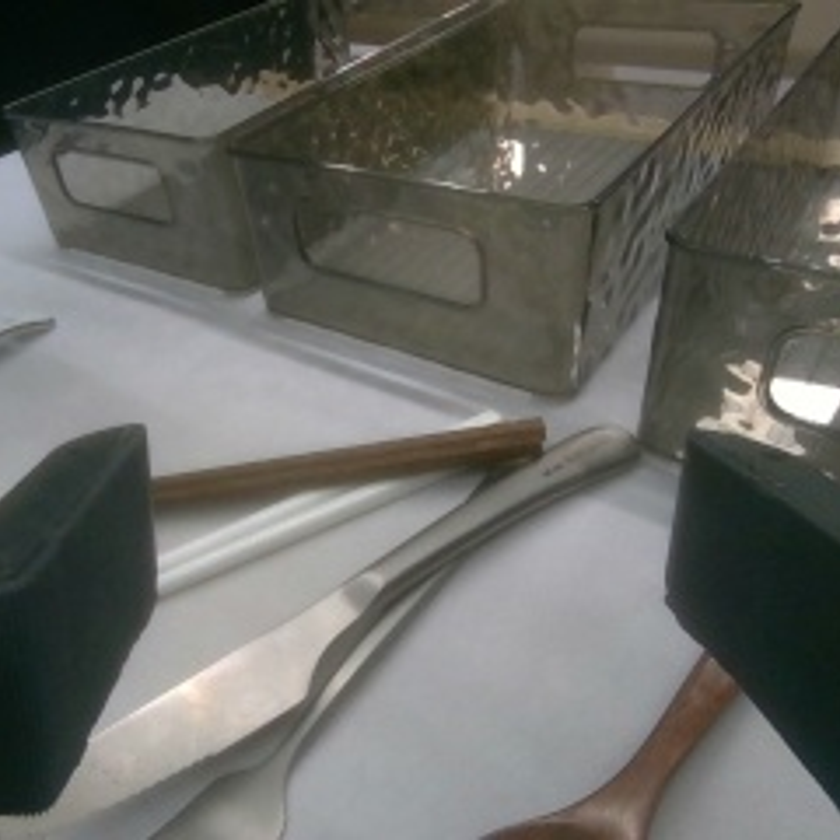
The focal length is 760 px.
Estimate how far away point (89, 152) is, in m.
0.368
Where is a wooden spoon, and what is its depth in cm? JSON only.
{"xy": [691, 708], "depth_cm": 17.4}
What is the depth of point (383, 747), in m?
0.188
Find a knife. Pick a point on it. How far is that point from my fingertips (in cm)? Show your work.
Where the fingertips would meet: at (402, 464), depth ≈ 11.2 cm
Knife: at (257, 687), depth ≈ 20.4 cm
Ahead = object depth - fingertip depth = 20.4 - 11.2 = 9.2 cm
Right of the fingertips ≈ -3.2 cm
Down from the fingertips ≈ 6.5 cm
Straight-line distance = √(ahead² + right² + down²) = √(9.2² + (-3.2)² + 6.5²) = 11.7 cm
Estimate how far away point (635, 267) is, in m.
0.284
